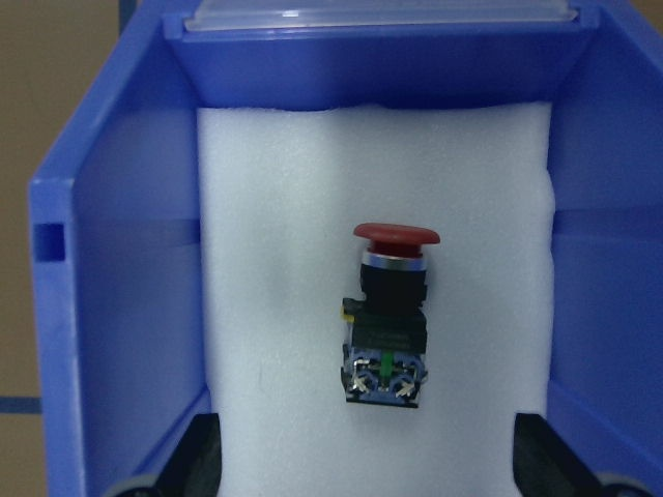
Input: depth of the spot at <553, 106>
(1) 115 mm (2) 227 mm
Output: (2)
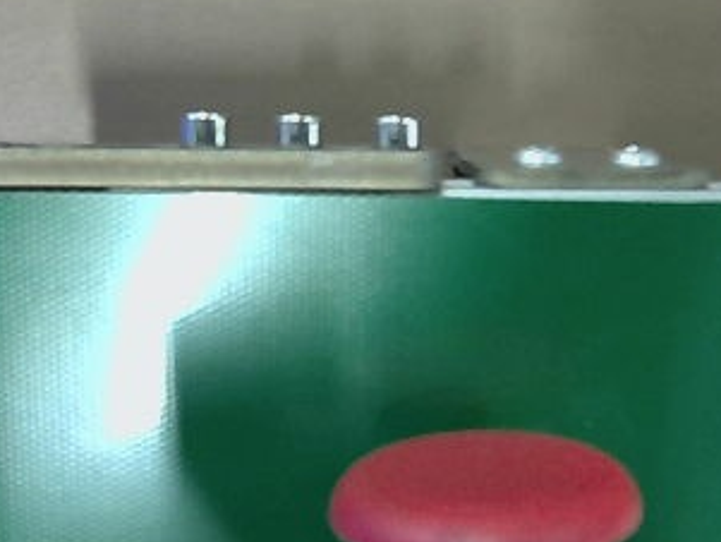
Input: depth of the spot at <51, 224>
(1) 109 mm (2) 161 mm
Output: (2)
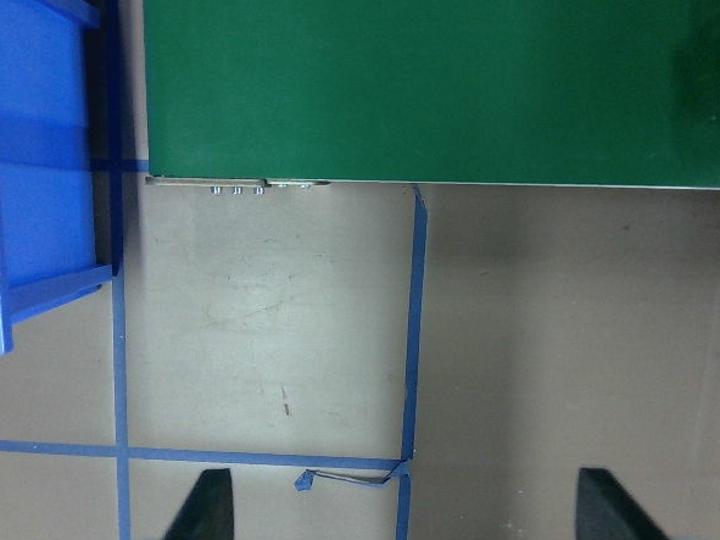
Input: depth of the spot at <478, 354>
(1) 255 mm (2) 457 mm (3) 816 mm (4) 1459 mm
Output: (2)
